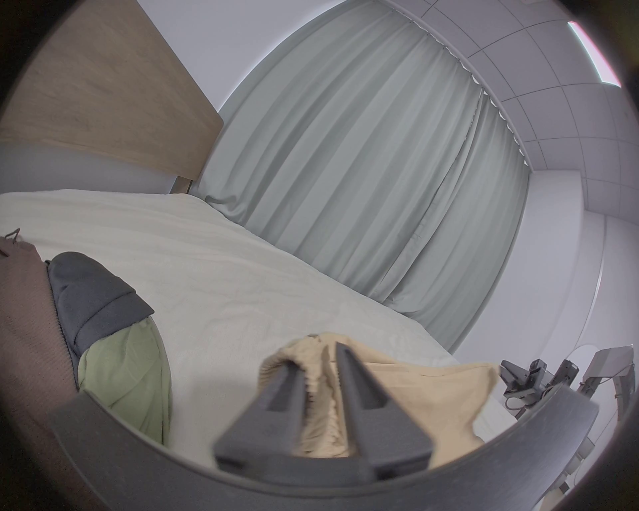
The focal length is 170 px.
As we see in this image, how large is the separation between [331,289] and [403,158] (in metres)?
0.98

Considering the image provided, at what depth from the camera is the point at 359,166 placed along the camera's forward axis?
0.99m

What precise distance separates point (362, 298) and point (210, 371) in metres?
0.98

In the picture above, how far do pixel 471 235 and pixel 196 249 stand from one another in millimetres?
1838

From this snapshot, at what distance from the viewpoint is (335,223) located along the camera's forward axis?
1048 millimetres

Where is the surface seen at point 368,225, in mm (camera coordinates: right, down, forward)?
(317, -197, 1075)

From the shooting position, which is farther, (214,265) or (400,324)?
(400,324)

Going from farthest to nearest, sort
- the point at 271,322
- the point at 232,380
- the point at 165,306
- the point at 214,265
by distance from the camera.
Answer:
1. the point at 214,265
2. the point at 271,322
3. the point at 165,306
4. the point at 232,380

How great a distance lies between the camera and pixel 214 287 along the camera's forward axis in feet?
1.04

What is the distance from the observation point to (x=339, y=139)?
908 millimetres

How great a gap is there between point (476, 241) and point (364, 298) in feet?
3.98

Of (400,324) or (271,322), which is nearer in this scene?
(271,322)

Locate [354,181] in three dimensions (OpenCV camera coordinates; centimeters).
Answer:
(21.4, -46.0, 100.3)

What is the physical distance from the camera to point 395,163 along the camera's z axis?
101.1 centimetres

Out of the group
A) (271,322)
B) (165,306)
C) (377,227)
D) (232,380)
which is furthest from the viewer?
(377,227)

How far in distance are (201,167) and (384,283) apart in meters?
1.40

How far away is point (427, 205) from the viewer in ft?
3.63

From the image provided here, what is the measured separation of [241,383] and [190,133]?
38.01 inches

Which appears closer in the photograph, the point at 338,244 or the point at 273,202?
the point at 273,202

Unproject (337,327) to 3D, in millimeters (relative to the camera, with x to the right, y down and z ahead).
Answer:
(52, 209, 484)

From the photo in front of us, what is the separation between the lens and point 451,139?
101.8 centimetres

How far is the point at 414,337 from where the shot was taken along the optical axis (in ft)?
2.73

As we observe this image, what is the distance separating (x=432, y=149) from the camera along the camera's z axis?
1.01 meters
